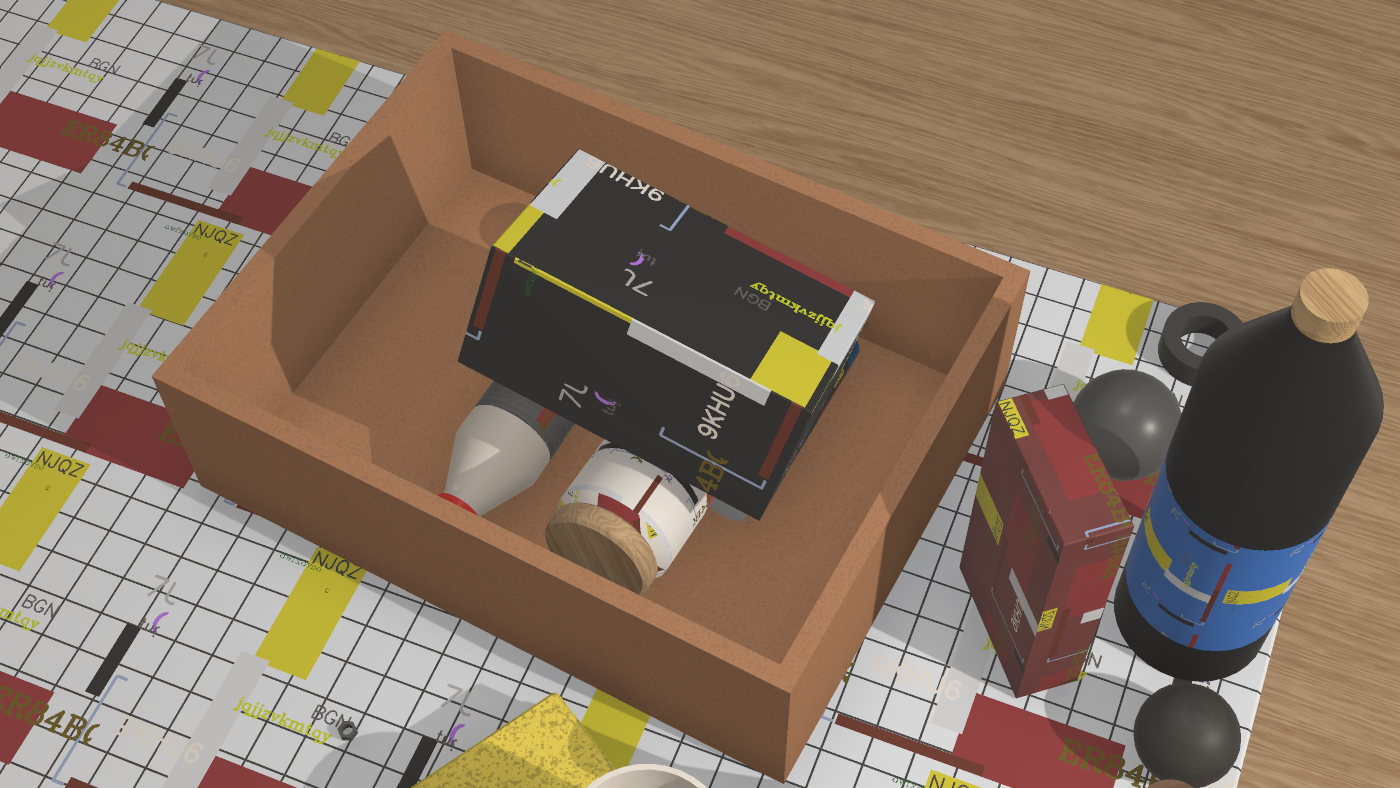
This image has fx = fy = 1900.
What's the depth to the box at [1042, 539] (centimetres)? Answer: 95.5 cm
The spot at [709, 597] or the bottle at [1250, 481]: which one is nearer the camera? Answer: the bottle at [1250, 481]
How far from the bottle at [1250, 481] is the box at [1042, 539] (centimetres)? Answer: 10.8 cm
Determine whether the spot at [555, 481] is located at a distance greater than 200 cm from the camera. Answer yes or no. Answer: no
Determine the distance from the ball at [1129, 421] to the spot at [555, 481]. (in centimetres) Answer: 34.3 cm
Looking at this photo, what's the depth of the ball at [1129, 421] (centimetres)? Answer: 110.3 cm
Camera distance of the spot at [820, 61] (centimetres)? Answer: 246.3 cm
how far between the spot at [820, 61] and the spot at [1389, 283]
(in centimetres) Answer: 75.6 cm
